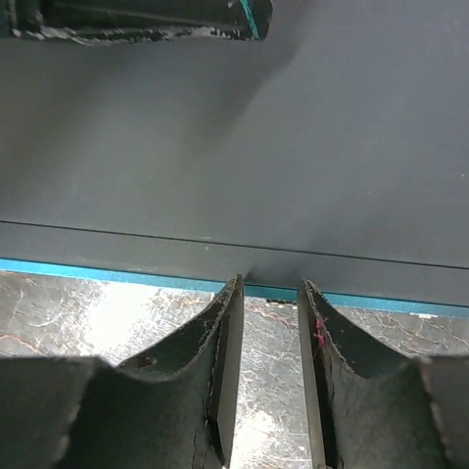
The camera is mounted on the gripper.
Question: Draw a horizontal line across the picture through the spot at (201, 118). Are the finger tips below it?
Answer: Yep

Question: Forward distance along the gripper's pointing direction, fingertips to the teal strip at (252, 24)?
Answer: 5.3 centimeters

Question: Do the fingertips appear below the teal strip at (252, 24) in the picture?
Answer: Yep

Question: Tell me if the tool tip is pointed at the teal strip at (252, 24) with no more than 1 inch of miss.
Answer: Nope

